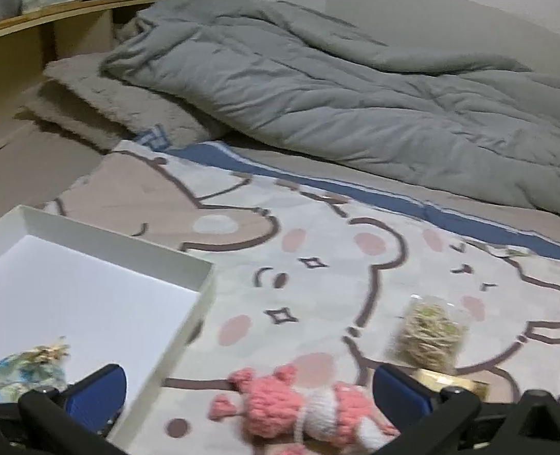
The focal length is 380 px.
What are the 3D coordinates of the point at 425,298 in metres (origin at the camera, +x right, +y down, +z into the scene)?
(0.163, 0.075, 0.403)

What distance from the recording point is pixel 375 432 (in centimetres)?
24.4

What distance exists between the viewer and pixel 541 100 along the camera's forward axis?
0.809 meters

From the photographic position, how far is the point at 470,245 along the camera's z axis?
1.747 feet

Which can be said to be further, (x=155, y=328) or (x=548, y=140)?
(x=548, y=140)

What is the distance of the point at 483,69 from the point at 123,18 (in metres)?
1.107

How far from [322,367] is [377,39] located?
1.025 m

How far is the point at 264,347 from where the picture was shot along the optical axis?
0.367 m

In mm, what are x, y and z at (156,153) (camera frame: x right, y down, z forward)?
(-211, -132, 636)

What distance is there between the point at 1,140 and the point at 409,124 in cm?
89.9

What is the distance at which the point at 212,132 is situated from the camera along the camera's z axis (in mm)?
812

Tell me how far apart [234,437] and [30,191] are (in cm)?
58.6

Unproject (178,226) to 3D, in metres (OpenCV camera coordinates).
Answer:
(-0.143, -0.003, 0.535)

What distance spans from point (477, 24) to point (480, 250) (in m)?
0.826

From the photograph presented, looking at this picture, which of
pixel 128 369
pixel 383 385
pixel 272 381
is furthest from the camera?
pixel 128 369

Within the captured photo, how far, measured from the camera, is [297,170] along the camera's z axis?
2.350 feet

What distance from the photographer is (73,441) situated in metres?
0.056

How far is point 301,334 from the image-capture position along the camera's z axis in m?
0.384

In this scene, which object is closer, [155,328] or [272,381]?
[272,381]

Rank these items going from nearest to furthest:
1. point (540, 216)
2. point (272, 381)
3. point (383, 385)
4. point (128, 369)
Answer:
point (383, 385)
point (272, 381)
point (128, 369)
point (540, 216)

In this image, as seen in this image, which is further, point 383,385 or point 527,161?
point 527,161

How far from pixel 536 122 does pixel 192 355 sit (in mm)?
887

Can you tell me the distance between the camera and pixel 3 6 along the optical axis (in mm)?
813
